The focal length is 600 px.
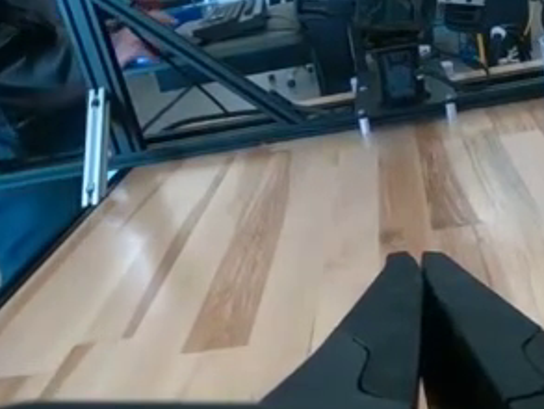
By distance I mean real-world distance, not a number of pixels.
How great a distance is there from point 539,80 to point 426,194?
11.62 inches

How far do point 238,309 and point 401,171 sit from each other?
0.240 m

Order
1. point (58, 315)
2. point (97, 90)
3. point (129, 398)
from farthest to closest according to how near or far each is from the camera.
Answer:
1. point (97, 90)
2. point (58, 315)
3. point (129, 398)

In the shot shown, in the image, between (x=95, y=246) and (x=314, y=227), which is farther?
(x=95, y=246)

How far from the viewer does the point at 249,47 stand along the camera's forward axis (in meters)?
1.155

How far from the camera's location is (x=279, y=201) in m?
0.602

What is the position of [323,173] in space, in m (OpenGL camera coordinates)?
(0.057, 0.033, -0.641)

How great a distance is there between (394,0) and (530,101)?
0.881 ft

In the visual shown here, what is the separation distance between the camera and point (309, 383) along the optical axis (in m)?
0.063

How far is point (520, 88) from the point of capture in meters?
0.704

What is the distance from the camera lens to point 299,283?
0.456m

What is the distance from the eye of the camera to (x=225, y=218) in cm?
59.7

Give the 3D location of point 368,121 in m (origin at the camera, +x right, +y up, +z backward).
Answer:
(0.120, 0.102, -0.728)

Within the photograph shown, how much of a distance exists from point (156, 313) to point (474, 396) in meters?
0.424

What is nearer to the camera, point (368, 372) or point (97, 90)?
point (368, 372)

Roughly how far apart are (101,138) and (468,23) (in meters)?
0.452

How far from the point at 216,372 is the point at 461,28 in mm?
389

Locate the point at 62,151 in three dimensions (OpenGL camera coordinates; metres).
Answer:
(-0.284, 0.074, -0.876)

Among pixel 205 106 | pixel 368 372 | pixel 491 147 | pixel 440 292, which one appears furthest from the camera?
pixel 205 106

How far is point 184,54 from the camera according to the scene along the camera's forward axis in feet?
2.475

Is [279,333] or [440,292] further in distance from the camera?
[279,333]

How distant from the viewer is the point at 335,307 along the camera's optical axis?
41.7 centimetres

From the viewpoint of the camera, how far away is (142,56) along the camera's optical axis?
0.828 m
